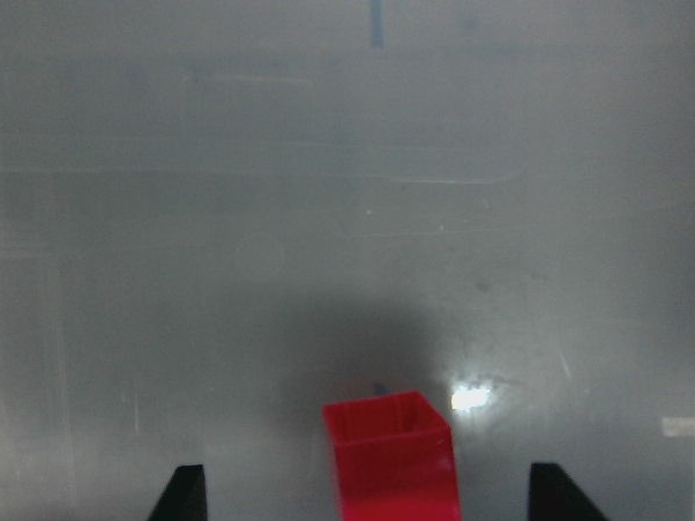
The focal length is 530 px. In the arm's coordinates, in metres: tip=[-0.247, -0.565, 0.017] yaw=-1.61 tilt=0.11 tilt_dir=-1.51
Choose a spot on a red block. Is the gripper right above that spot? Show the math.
Red block: pixel (394, 479)
Where the gripper would land: (369, 471)
Gap right in the picture ~ 0.002 m
Gap up in the picture ~ 0.009 m
Picture right, in the arm's axes = (cos(yaw), sin(yaw)) = (cos(-1.61), sin(-1.61)) = (-0.039, -0.999)
Picture up, in the arm's axes = (-sin(yaw), cos(yaw)) = (0.999, -0.039)
Move = gap right * picture right + gap up * picture up = 0.002 * (-0.039, -0.999) + 0.009 * (0.999, -0.039) = (0.009, -0.002) m
Goal = tip + move = (-0.247, -0.565) + (0.009, -0.002) = (-0.238, -0.567) m
Length of the move = sqrt(0.009**2 + (-0.002)**2) = 0.009 m
Lined up (within 0.02 m)? 0.009 < 0.02, so yes
